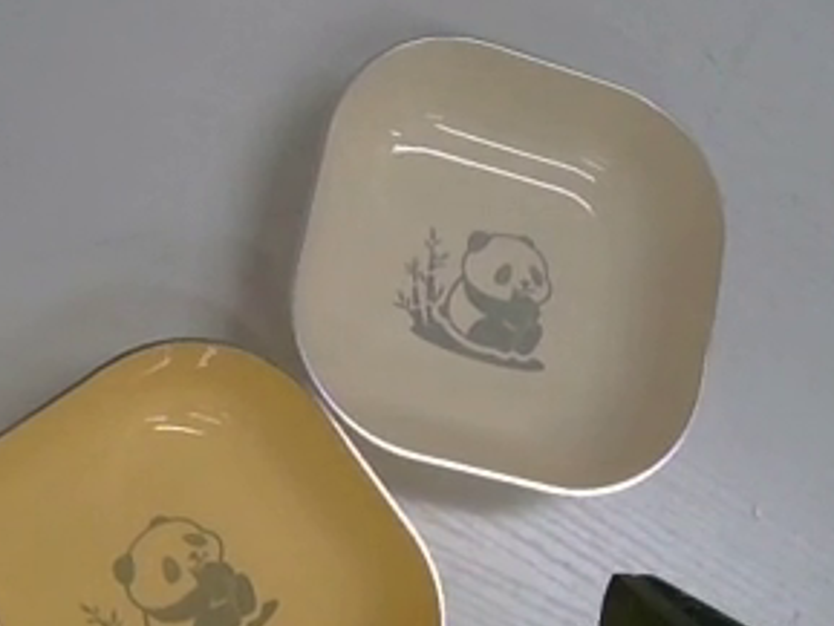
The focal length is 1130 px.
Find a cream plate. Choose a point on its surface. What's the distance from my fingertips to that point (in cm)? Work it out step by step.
Where the fingertips would meet: pixel (263, 598), depth ~ 14.9 cm
Cream plate: pixel (515, 229), depth ~ 39.7 cm
Forward = object depth - fingertip depth = 39.7 - 14.9 = 24.8 cm
Right of the fingertips ~ 7.9 cm
Down from the fingertips ~ -10.3 cm
Straight-line distance = sqrt(forward**2 + right**2 + down**2) = sqrt(24.8**2 + 7.9**2 + (-10.3)**2) = 28.0 cm
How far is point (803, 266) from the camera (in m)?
0.424
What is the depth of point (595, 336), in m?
0.397
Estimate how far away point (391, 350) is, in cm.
38.3
